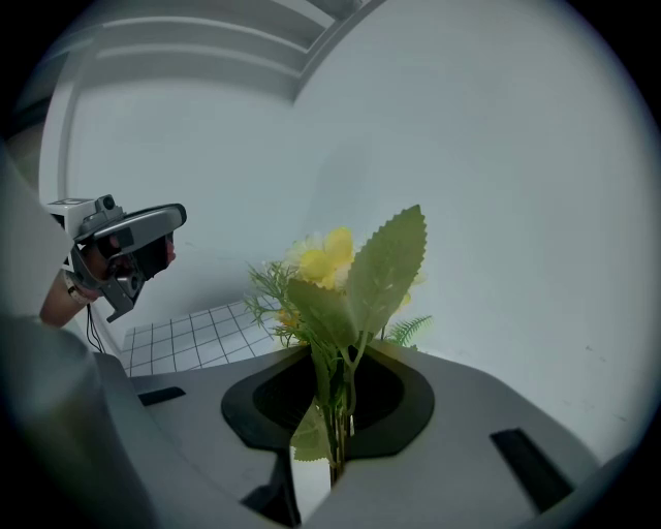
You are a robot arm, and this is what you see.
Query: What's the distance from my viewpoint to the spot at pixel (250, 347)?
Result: 393 millimeters
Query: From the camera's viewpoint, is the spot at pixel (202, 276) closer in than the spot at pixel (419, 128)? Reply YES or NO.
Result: NO
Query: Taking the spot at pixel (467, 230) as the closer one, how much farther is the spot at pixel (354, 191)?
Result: 161 millimeters
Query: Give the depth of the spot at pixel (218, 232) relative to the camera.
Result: 573 millimeters
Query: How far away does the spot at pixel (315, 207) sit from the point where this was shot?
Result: 490 millimeters
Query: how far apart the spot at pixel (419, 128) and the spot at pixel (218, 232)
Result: 753 millimeters
